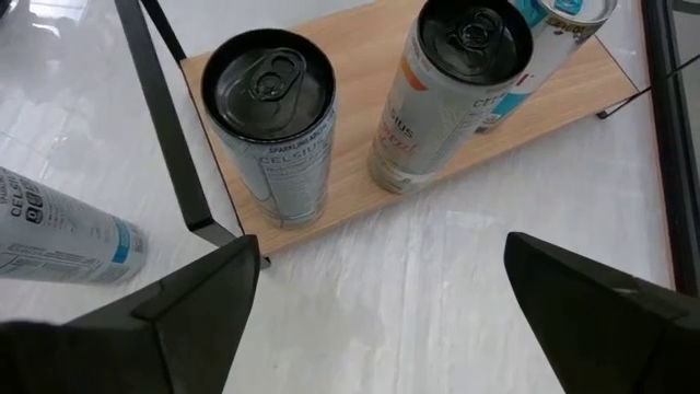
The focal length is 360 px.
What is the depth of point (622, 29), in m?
0.437
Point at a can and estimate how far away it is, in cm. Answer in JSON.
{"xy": [467, 49], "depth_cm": 15.9}
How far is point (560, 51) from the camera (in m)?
0.219
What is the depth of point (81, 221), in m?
0.226
